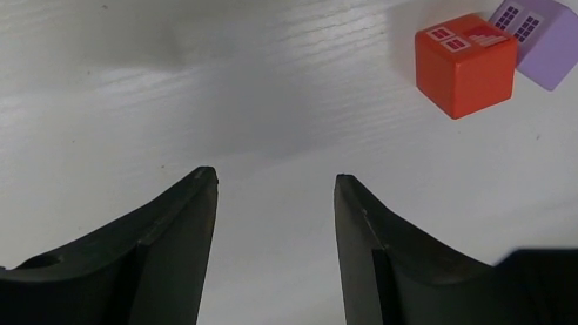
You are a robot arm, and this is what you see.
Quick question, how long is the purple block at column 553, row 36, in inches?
1.6
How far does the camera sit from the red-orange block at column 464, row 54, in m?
0.179
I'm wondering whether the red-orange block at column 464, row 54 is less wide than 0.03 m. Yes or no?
no
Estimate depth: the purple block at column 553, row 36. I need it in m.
0.187
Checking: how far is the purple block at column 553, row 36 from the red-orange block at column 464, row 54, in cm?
4.1
